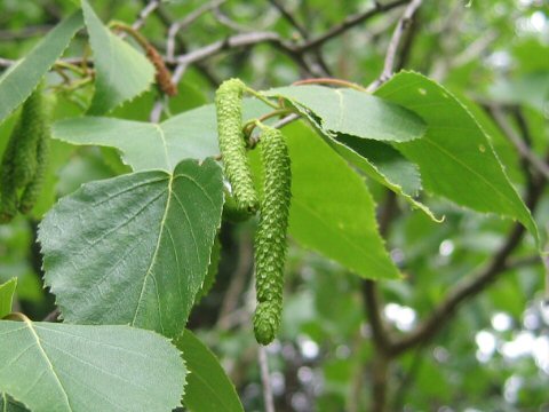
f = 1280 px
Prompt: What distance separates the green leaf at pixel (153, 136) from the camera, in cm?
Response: 25.1 centimetres

